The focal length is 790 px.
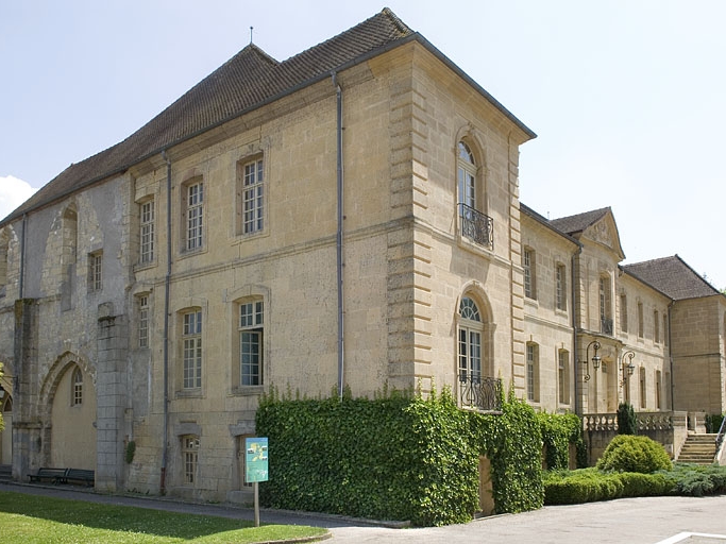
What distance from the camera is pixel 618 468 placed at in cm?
2270

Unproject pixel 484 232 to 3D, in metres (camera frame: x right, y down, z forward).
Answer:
(2.66, -0.88, 17.28)

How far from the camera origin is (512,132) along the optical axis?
1896cm

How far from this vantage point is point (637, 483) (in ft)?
68.9

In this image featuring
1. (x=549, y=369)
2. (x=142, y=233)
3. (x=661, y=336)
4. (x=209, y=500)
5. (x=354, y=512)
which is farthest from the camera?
(x=661, y=336)

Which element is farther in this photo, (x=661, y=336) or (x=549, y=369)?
(x=661, y=336)

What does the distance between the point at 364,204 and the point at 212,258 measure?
483 centimetres

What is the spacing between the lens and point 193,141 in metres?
19.4

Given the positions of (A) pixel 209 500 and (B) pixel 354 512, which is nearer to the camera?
(B) pixel 354 512

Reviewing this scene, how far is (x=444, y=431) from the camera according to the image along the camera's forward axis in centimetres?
1451

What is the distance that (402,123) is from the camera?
15196 millimetres

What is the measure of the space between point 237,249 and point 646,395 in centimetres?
2549

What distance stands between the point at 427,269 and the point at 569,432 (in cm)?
1261

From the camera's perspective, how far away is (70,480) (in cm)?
2204

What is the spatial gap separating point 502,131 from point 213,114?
733 centimetres

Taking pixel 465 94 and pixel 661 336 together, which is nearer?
pixel 465 94

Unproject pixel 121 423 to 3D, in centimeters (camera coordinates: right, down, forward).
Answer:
(-616, 387, 2009)

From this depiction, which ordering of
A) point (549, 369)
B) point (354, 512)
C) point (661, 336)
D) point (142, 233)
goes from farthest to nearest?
point (661, 336) → point (549, 369) → point (142, 233) → point (354, 512)

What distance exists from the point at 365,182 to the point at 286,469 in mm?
5983

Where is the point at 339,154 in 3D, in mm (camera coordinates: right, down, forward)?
(-477, -2394, 16031)

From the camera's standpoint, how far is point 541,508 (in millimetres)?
17615

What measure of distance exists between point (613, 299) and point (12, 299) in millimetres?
22202

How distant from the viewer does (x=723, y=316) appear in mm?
42183
